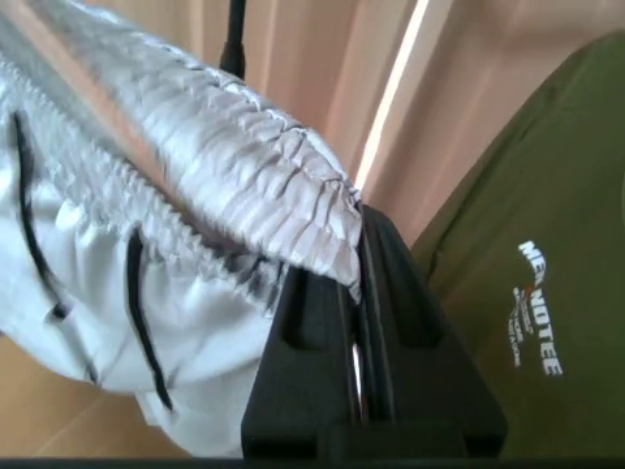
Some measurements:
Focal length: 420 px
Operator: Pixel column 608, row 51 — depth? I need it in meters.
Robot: The depth is 0.38 m.
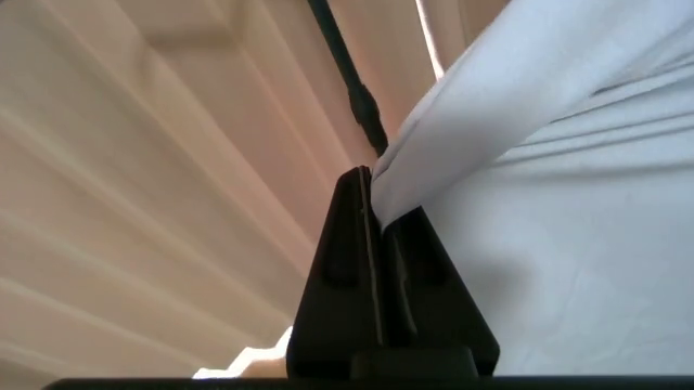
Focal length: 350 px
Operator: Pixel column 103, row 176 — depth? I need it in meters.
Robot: The depth is 0.62 m.
